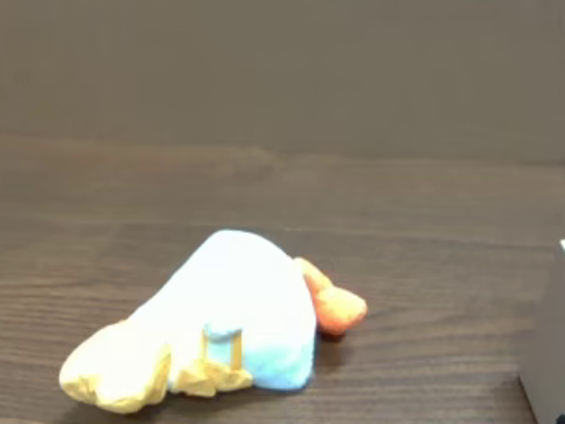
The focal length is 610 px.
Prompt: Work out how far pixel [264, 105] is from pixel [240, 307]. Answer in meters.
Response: 0.332 m

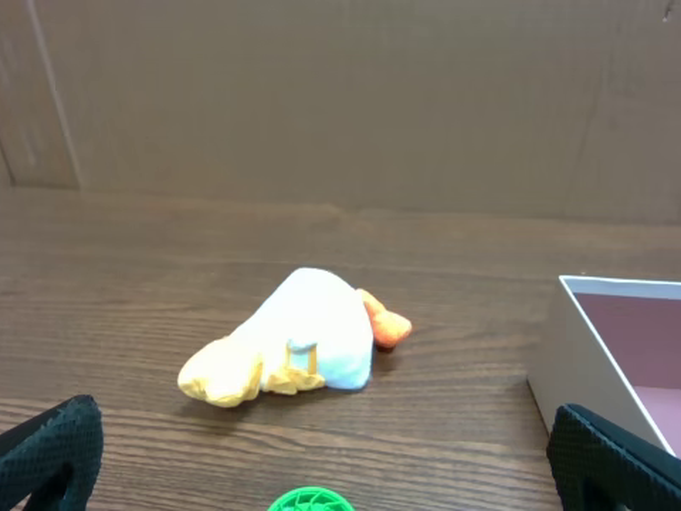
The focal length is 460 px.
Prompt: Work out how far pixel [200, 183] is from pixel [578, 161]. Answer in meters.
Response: 0.483 m

